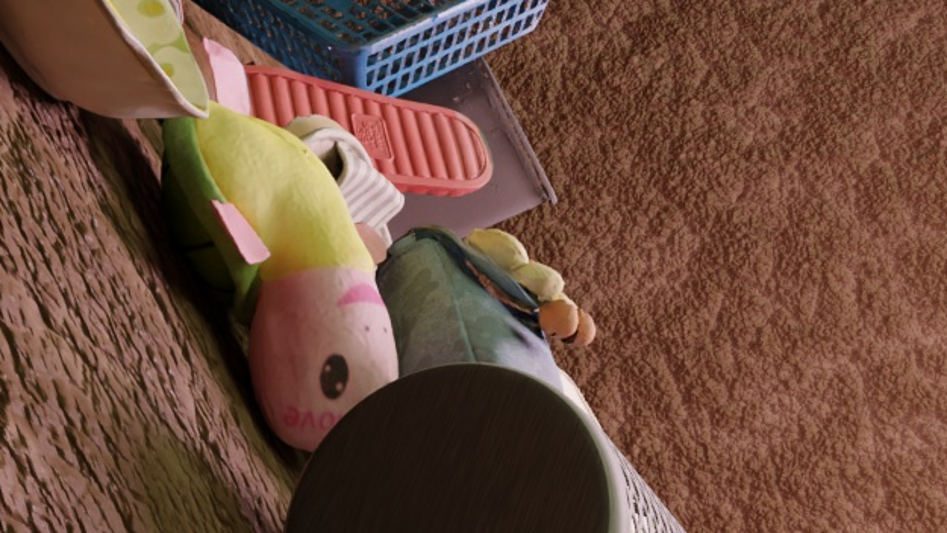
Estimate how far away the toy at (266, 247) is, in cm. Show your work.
Edge pixels: (206, 41), (375, 390)
Real span ≈ 20.5 cm
Apparent span = √((375 - 206)² + (390 - 41)²) = 388 px
Focal length ≈ 1390 px
Depth = focal length × real span / apparent span = 1390 × 20.5 / 388 = 73.4 cm
